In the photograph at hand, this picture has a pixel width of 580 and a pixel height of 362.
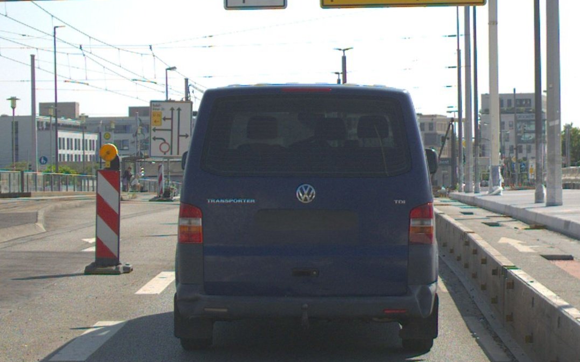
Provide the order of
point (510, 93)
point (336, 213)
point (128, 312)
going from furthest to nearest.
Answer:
point (510, 93), point (128, 312), point (336, 213)

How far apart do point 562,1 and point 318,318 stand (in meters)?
32.4

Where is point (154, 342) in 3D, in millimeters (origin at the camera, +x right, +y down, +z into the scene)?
(-1026, 1215, 14018)

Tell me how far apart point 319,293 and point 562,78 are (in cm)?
3202

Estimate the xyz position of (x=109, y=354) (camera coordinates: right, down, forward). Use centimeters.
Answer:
(-129, 124, 1330)

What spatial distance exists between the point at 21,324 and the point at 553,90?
33558mm

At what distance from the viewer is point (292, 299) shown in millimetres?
12335

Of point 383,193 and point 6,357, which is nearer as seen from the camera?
point 383,193

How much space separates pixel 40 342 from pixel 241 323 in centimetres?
235

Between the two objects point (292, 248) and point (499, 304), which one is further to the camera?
point (499, 304)

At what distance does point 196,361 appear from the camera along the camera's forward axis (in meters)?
12.9

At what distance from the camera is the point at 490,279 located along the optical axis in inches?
732

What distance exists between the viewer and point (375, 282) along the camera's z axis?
1233 centimetres

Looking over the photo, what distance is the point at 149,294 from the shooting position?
18.5 m

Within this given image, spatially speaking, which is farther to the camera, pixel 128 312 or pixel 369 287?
pixel 128 312

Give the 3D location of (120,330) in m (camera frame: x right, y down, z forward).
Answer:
(-1.37, 1.20, 14.97)

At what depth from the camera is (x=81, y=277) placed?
20.7 meters

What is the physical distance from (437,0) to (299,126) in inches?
2081

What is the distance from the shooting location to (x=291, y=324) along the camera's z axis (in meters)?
12.3

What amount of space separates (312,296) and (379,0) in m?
53.0

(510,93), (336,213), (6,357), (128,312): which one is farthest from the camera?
(510,93)

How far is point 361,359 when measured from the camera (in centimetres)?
1302

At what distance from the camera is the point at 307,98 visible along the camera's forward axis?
12.5m
